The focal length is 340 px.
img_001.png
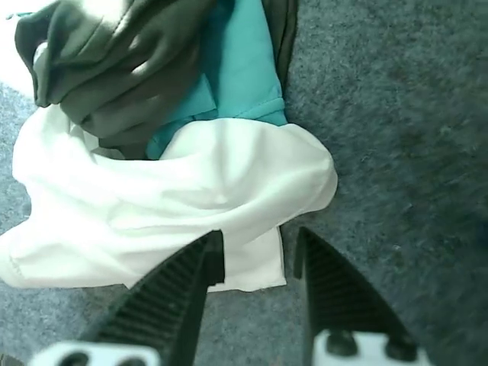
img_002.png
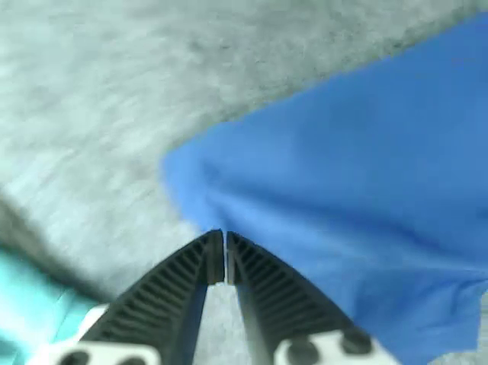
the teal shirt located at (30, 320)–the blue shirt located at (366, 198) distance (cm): 20.5
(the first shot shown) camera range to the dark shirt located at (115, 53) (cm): 16.5
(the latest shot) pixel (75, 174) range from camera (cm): 20.1
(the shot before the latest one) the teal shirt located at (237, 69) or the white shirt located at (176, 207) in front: white shirt
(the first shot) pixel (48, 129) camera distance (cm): 21.1
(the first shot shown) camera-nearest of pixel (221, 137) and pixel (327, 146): pixel (221, 137)
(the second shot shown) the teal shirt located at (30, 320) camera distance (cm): 19.5
